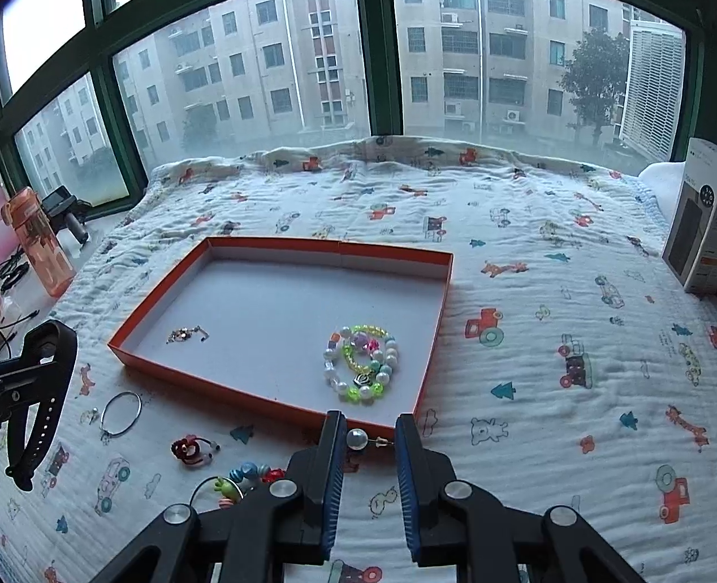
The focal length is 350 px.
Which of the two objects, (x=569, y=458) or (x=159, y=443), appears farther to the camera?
(x=159, y=443)

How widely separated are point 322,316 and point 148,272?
30.1 cm

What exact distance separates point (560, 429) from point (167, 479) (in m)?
0.291

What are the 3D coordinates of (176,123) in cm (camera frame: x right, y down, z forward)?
(-40.6, -39.0, 64.1)

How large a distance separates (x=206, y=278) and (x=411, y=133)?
44.0 cm

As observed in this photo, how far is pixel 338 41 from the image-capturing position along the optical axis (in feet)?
1.648

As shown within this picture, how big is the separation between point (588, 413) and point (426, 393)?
0.129 meters

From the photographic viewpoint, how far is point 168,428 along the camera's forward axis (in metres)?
0.239

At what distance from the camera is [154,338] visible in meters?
0.326

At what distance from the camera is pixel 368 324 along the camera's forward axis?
30.6cm

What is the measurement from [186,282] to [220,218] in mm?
161

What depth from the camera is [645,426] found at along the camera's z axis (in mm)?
185

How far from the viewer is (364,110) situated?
1.917 ft

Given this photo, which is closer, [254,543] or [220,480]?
[254,543]

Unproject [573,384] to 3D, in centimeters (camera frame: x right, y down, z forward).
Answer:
(17.0, 6.9, 22.9)

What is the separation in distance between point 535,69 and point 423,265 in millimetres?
462

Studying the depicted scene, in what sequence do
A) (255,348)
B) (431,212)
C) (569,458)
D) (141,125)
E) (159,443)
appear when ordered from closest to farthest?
(569,458) < (159,443) < (255,348) < (431,212) < (141,125)

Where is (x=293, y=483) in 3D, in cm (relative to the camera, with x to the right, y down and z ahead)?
(-1.6, 4.4, 7.1)

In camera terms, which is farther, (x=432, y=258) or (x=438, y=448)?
(x=432, y=258)

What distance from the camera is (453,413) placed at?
0.228 meters

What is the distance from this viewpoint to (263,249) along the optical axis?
401 millimetres

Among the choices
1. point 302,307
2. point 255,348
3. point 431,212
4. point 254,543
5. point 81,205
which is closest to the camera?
point 254,543

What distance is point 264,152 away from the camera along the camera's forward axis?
0.643 meters
